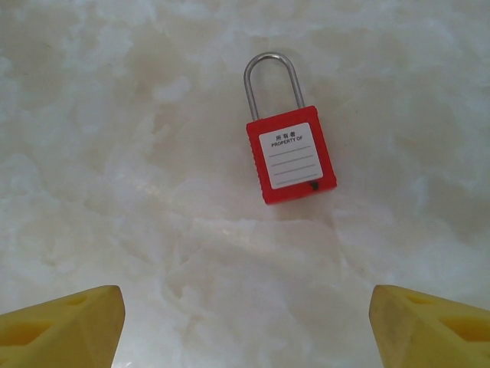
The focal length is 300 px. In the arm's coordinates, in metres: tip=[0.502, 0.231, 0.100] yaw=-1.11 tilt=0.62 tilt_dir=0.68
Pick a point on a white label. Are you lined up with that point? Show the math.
White label: at (288, 149)
Where the gripper would land if it went straight down: (268, 270)
Gap right in the image ~ 0.013 m
Gap up in the image ~ 0.065 m
Image right, in the arm's axes = (cos(yaw), sin(yaw)) = (cos(-1.11), sin(-1.11)) = (0.445, -0.896)
Image up, in the arm's axes = (-sin(yaw), cos(yaw)) = (0.896, 0.445)
Move = gap right * image right + gap up * image up = 0.013 * (0.445, -0.896) + 0.065 * (0.896, 0.445) = (0.064, 0.017) m
New position = tip + move = (0.502, 0.231) + (0.064, 0.017) = (0.566, 0.248) m
Distance to move = sqrt(0.064**2 + 0.017**2) = 0.066 m
Lined up (within 0.02 m)? 0.066 >= 0.02, so no
